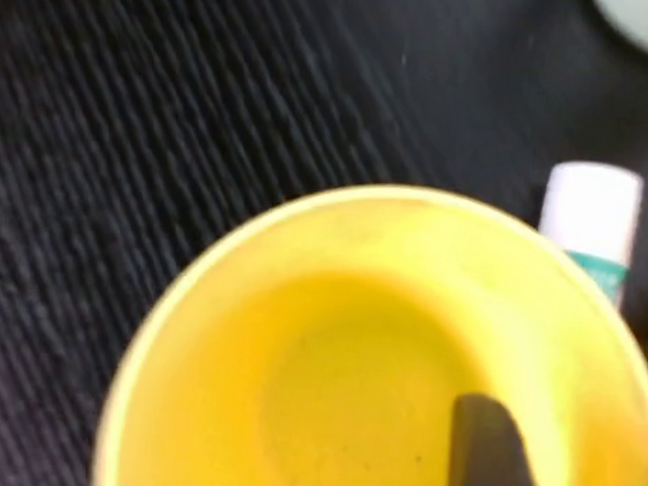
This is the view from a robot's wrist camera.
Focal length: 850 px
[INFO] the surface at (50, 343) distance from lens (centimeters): 20.4
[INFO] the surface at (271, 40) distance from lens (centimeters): 22.0
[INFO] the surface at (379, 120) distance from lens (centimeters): 21.7
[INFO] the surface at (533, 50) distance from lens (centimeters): 22.3
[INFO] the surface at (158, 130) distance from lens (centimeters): 21.4
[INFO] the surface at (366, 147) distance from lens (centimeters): 21.6
